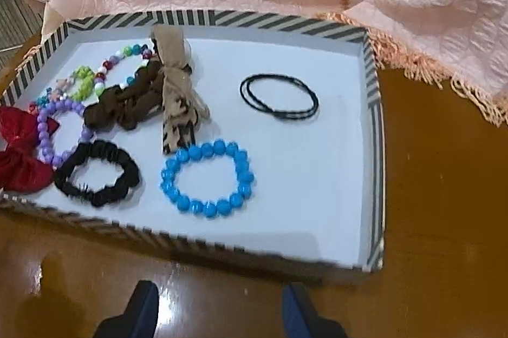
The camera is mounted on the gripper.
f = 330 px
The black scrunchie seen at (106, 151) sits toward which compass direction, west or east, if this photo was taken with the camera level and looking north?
west
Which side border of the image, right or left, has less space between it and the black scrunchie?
left
